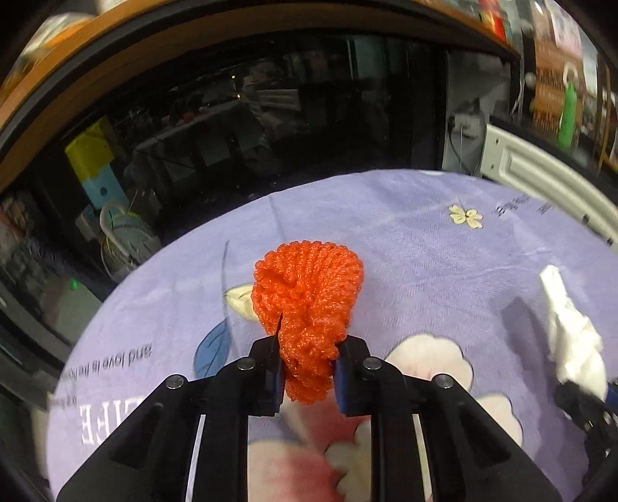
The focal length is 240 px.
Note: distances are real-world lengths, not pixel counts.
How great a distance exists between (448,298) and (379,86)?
1207 millimetres

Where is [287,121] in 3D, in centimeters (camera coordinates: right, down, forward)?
(-13.8, -83.7, 126.1)

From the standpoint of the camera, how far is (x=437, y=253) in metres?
0.172

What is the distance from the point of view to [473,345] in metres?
0.117

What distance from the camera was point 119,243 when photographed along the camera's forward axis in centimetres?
41.2

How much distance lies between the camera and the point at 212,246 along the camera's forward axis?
0.222 m

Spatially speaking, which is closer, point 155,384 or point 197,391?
point 197,391

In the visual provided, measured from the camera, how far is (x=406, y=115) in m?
0.948

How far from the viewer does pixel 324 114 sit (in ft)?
3.614

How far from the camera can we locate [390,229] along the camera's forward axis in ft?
0.652

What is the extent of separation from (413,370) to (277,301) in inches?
3.49

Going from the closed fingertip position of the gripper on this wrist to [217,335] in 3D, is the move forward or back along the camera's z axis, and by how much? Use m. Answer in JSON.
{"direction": "forward", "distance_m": 0.024}

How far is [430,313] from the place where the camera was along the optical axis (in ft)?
0.460

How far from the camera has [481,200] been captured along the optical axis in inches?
8.17

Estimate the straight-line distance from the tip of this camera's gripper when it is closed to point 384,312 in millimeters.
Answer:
52

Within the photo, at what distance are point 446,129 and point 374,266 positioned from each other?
1.097m

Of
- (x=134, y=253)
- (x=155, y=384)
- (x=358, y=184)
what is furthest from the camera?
(x=134, y=253)

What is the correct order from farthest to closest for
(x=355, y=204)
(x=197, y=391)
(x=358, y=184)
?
(x=358, y=184), (x=355, y=204), (x=197, y=391)

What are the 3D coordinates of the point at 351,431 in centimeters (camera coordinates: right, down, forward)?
(2.2, 9.2, 10.1)

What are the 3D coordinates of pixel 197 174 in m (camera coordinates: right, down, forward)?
(-0.443, -0.334, 0.819)

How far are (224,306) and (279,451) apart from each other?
112 mm

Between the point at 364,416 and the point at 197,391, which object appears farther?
the point at 364,416

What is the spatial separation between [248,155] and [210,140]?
0.674 feet

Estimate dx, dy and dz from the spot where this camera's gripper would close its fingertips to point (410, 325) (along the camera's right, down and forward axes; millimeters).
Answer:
(64, 7, 7)

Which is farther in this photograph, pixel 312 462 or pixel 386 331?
pixel 386 331

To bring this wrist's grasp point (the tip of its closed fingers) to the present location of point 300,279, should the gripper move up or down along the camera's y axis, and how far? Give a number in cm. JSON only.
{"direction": "up", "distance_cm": 2.5}

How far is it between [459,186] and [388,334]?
0.669ft
